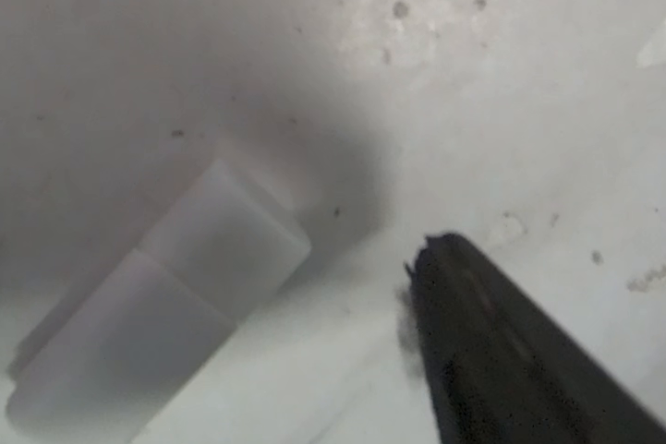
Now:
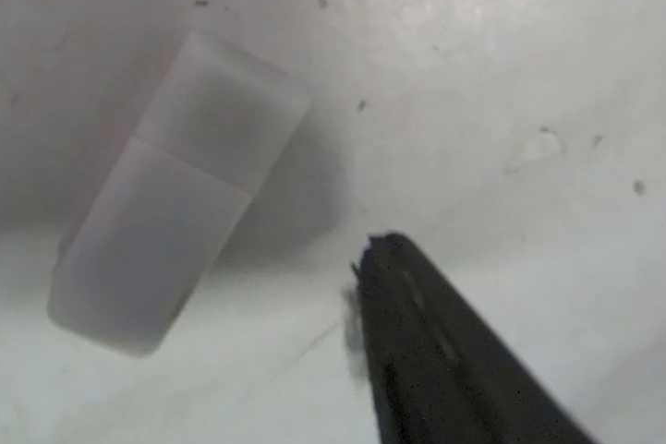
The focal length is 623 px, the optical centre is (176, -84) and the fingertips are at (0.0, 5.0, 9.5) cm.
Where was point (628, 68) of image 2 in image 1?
[575, 150]
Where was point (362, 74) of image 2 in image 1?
[335, 183]
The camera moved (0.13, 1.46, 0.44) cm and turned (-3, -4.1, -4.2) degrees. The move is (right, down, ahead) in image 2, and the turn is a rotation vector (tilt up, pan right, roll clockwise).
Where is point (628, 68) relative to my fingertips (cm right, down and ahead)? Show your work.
Match in image 1: (575, 150)
Lens distortion: small
Corrected for the turn = (575, 150) rotated by (3, 4.1, 4.2) degrees = (614, 155)
Shift in y = 155 − 68 = 87 px
Pixels from centre = 155 − (-84) = 239 px
Depth = (focal length × move down − pixels from centre × move ahead) / shift = (623 × 1.46 − 239 × 0.44) / 87 = (909.58 − 105.16) / 87 = 804.42 / 87 = 9.2 cm
Right of the camera ≈ 6.7 cm
Down from the camera ≈ 2.1 cm
From the fingertips = (right, down, depth) − fingertips = (6.7, 2.1, 9.2) − (0.0, 5.0, 9.5) = (6.7, -2.9, -0.3) cm
Between the fingers? no
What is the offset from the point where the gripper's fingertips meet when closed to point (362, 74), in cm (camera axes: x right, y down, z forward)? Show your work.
Match in image 1: (335, 183)
Lens distortion: small
Corrected for the turn = (335, 183) rotated by (3, 4.1, 4.2) degrees = (360, 162)
Shift in y = 162 − 74 = 88 px
Pixels from centre = 162 − (-84) = 246 px
Depth = (focal length × move down − pixels from centre × move ahead) / shift = (623 × 1.46 − 246 × 0.44) / 88 = (909.58 − 108.24) / 88 = 801.34 / 88 = 9.1 cm
Right of the camera = (x − centre x) × depth / focal length = (362 − 176) × 9.1 / 623 = 2.7 cm
Down from the camera = (y − centre y) × depth / focal length = (74 − (-84)) × 9.1 / 623 = 2.3 cm
From the fingertips = (right, down, depth) − fingertips = (2.7, 2.3, 9.1) − (0.0, 5.0, 9.5) = (2.7, -2.7, -0.4) cm
Between the fingers? no
